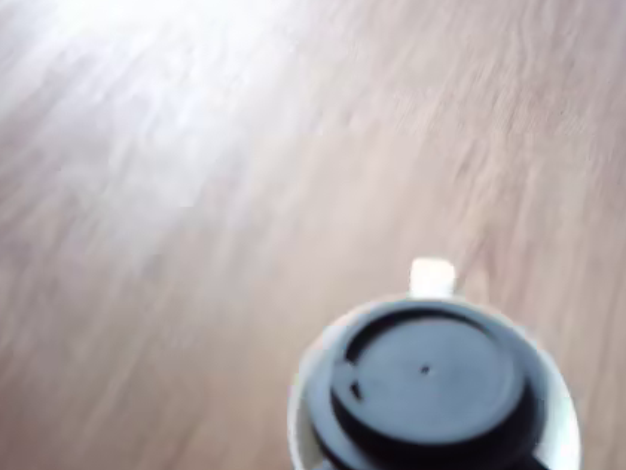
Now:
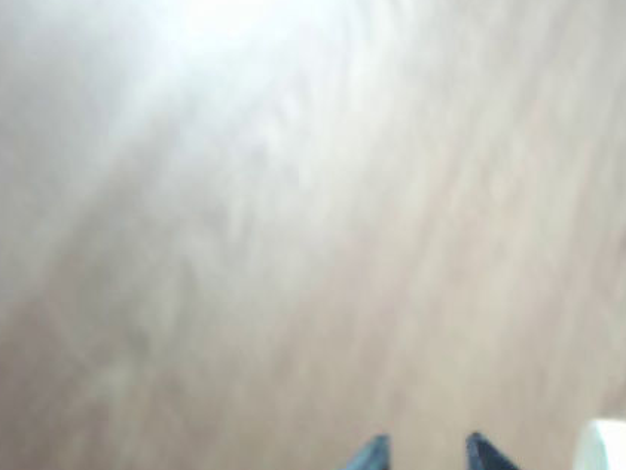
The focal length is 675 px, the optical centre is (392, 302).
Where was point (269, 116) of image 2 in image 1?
[155, 70]
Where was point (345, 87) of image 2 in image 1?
[225, 47]
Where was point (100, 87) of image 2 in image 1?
[1, 48]
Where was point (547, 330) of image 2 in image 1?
[395, 235]
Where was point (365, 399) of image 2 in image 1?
[229, 292]
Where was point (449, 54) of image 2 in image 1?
[319, 22]
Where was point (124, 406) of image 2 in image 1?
[4, 303]
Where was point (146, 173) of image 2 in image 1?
[38, 116]
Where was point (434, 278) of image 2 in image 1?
[297, 196]
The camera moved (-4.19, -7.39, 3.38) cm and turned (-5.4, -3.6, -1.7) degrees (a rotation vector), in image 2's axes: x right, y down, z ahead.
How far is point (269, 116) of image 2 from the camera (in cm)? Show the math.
Match in image 1: (155, 70)
Lens distortion: small
Corrected for the turn = (155, 70) rotated by (5.4, 3.6, 1.7) degrees = (202, -5)
Parallax in y = -5 − 116 = -121 px
Pixels from centre = -5 − 302 = -307 px
Depth = (focal length × move down − pixels from centre × move ahead) / parallax = (675 × (-7.39) − (-307) × 3.38) / (-121) = (-4988.25 − (-1037.66)) / (-121) = -3950.59 / (-121) = 32.6 cm
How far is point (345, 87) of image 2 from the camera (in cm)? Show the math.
Match in image 1: (225, 47)
Lens distortion: small
Corrected for the turn = (225, 47) rotated by (5.4, 3.6, 1.7) degrees = (272, -29)
Parallax in y = -29 − 87 = -116 px
Pixels from centre = -29 − 302 = -331 px
Depth = (focal length × move down − pixels from centre × move ahead) / parallax = (675 × (-7.39) − (-331) × 3.38) / (-116) = (-4988.25 − (-1118.78)) / (-116) = -3869.47 / (-116) = 33.4 cm
